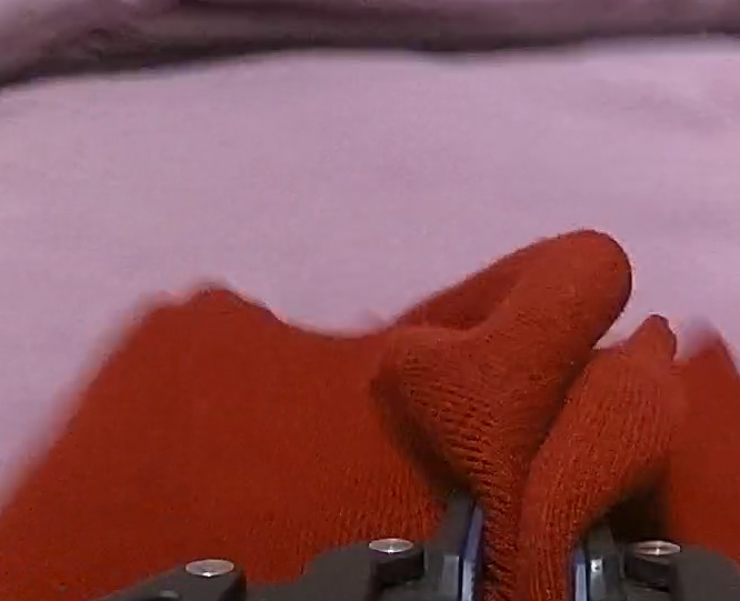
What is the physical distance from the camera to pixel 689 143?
1.486 ft

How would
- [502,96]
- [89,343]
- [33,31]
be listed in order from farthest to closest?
[33,31] > [502,96] > [89,343]

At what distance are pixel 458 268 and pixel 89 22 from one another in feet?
1.76

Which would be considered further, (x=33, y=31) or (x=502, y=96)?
(x=33, y=31)

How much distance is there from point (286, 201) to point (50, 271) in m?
0.14

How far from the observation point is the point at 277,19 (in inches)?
27.69

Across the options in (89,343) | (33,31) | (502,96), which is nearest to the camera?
(89,343)

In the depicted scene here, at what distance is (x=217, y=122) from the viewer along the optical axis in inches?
22.87

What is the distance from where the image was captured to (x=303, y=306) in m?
0.36

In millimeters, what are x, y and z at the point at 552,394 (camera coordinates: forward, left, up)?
(143, -32, -17)

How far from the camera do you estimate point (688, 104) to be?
50.0cm

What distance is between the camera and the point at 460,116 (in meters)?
0.53

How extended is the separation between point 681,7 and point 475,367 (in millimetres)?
575

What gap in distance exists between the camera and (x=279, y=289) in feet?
1.24

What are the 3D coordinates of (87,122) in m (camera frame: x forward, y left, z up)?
(0.634, 0.233, 0.141)

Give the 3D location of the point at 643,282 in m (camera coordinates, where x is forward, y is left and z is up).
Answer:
(0.340, -0.116, 0.008)

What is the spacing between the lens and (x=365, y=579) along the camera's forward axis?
9.0cm

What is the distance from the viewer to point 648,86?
539 mm

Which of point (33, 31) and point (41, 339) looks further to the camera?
point (33, 31)

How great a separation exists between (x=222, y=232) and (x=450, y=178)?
0.418 feet

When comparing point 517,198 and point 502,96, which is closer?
point 517,198

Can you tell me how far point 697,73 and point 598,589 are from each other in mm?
538

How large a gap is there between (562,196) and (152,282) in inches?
8.38
